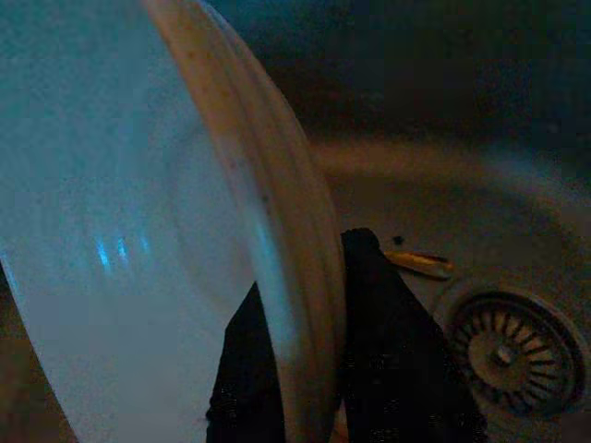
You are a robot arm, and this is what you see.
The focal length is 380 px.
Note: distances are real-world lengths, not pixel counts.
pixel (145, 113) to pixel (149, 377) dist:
4 in
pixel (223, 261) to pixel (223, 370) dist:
3 in
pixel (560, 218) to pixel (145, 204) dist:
11 in
